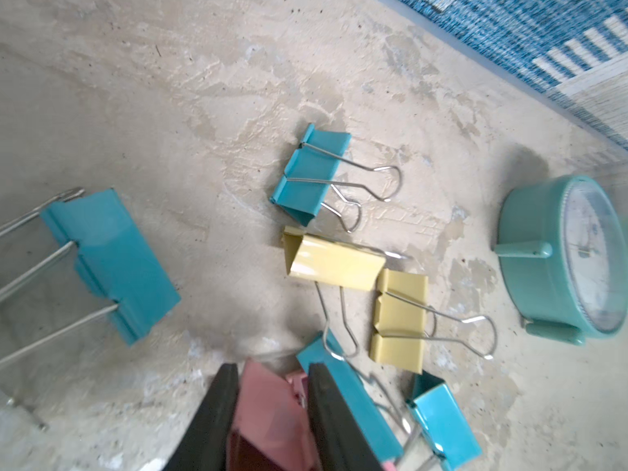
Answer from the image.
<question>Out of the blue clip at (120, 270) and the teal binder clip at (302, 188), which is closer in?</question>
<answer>the blue clip</answer>
